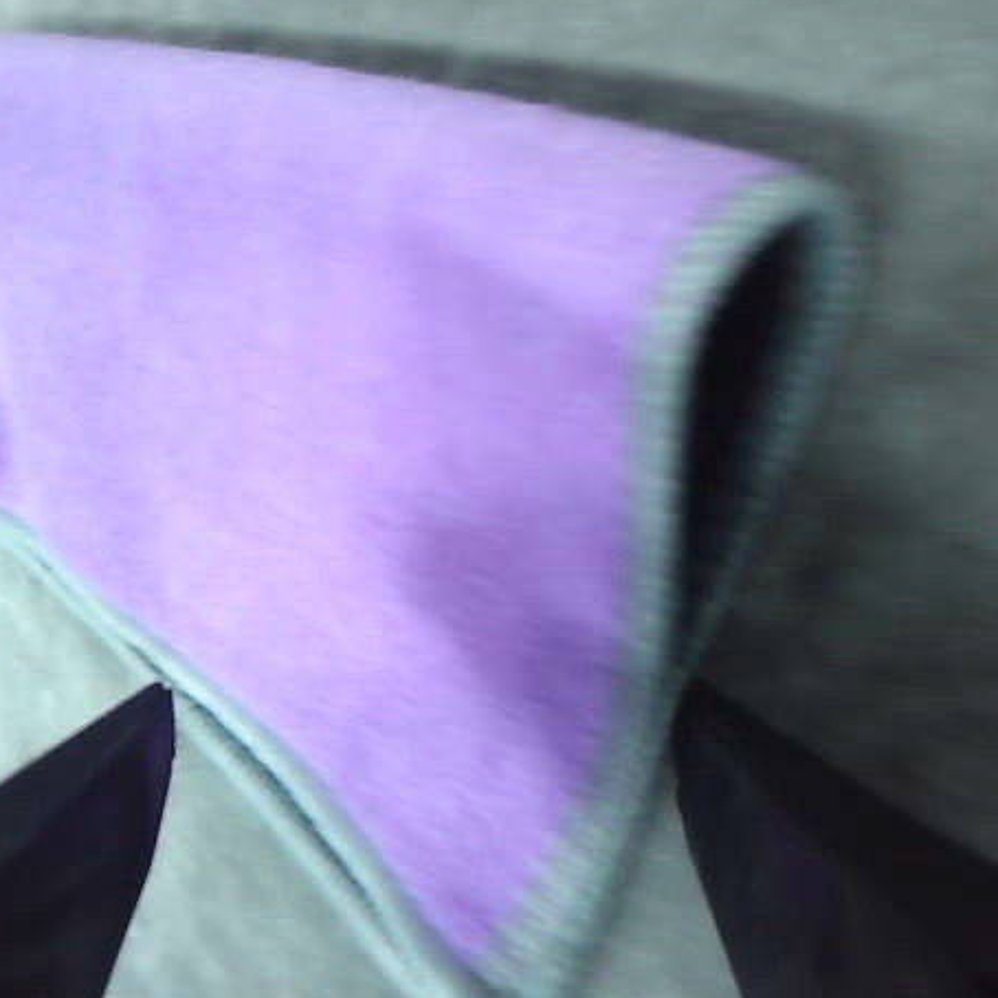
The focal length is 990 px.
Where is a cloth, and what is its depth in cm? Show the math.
Position in the image: (387, 401)
Endpoints: (268, 807), (403, 83)
Size in the image = sqrt((403 - 268)^2 + (807 - 83)^2) = 736 px
True size ≈ 12.0 cm
Distance = focal length * true size / size in the image = 990 * 12.0 / 736 = 16.1 cm
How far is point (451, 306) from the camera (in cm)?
13.1
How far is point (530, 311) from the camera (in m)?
0.118
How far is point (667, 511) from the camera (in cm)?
11.0
